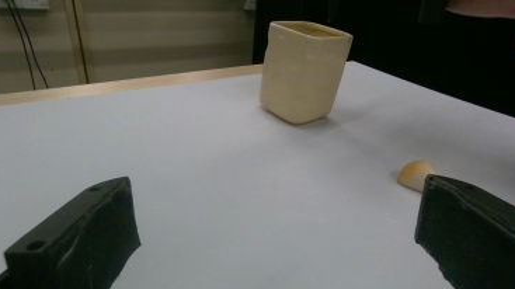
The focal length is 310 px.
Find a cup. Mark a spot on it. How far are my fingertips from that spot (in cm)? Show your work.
Where the fingertips would meet: at (271, 188), depth ≈ 11.4 cm
Cup: at (305, 69), depth ≈ 34.4 cm
Ahead = object depth − fingertip depth = 34.4 − 11.4 = 23.0 cm
Right of the fingertips ≈ 5.7 cm
Down from the fingertips ≈ -12.0 cm
Total distance = √(ahead² + right² + down²) = √(23.0² + 5.7² + (-12.0)²) = 26.6 cm
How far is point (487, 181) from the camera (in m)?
0.335
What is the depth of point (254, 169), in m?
0.301
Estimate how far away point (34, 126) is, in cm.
31.5
